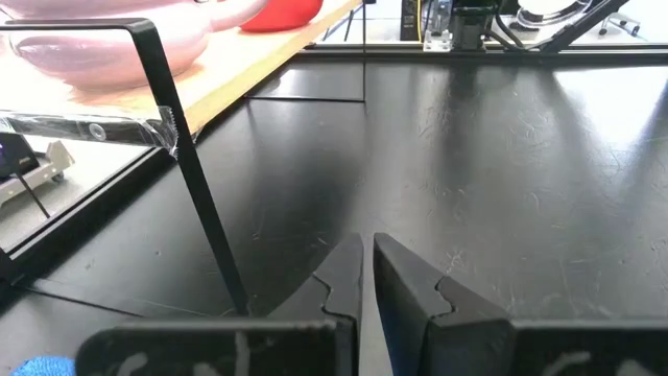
In tool coordinates, the vertical delta from the gripper's pointing axis to the handle at pixel column 233, row 17 is three inches up.
